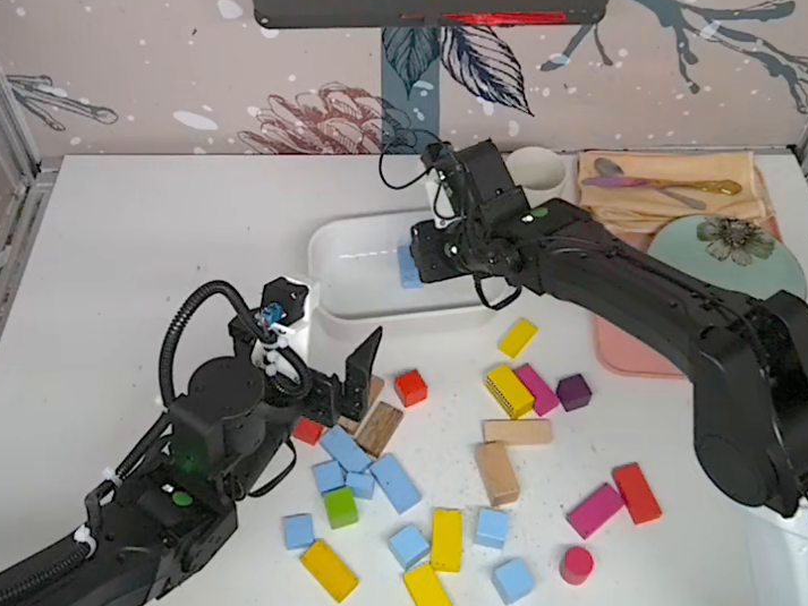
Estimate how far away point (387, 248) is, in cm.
110.1
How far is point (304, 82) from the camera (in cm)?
117.0
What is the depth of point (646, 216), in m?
1.141
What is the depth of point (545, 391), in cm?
96.8
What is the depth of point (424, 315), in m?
0.984
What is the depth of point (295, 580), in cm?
84.8
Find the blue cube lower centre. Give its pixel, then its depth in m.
(407, 543), 0.855 m
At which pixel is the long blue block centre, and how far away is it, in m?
(397, 484), 0.905 m
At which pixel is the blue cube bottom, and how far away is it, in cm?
(513, 580), 83.2 cm
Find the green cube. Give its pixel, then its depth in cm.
(340, 505), 88.4 cm
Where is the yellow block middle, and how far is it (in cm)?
(448, 531), 86.8 cm
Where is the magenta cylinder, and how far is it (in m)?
(577, 562), 0.835 m
